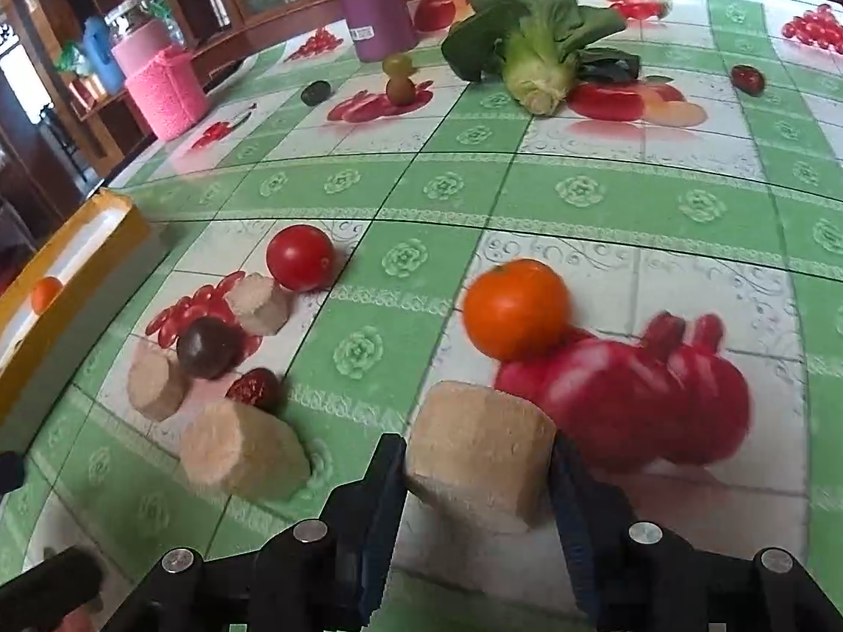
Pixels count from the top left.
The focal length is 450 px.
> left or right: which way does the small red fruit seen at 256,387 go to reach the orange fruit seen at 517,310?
right
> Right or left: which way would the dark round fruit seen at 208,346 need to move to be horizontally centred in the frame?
right
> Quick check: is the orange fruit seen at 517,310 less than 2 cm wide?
No
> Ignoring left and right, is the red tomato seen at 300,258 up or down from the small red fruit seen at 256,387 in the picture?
up
